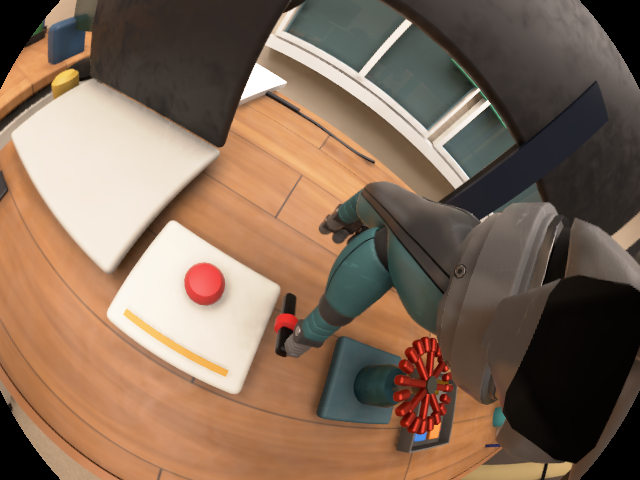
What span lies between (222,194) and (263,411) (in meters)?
0.28

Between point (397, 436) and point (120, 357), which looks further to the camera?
point (397, 436)

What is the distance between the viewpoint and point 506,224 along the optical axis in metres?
0.04

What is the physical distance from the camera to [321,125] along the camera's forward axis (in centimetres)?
51.6

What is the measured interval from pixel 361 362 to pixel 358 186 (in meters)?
0.36

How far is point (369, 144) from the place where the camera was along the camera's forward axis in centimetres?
110.0

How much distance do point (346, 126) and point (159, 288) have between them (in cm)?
116.2

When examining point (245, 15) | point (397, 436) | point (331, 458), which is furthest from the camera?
point (397, 436)

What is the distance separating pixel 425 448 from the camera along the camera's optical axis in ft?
0.64

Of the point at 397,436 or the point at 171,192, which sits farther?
the point at 397,436

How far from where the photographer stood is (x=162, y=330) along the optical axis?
141 mm

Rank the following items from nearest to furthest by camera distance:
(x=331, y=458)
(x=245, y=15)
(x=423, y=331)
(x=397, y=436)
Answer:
(x=245, y=15), (x=331, y=458), (x=397, y=436), (x=423, y=331)

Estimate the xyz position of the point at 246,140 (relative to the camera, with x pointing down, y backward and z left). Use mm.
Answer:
(-184, -348, 136)

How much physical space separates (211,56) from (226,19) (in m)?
0.05

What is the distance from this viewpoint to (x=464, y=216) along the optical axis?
64 millimetres

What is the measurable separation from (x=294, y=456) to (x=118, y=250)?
291mm

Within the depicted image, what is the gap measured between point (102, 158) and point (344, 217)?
0.30 m

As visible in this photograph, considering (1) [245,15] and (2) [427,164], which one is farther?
(2) [427,164]

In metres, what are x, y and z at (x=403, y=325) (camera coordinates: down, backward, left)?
(0.152, -0.339, -0.149)

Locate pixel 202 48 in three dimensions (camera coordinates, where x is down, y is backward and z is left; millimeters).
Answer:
(-217, -145, 133)

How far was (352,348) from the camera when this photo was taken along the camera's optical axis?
24.2 cm

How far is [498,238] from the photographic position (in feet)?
0.12

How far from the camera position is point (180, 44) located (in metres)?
0.14
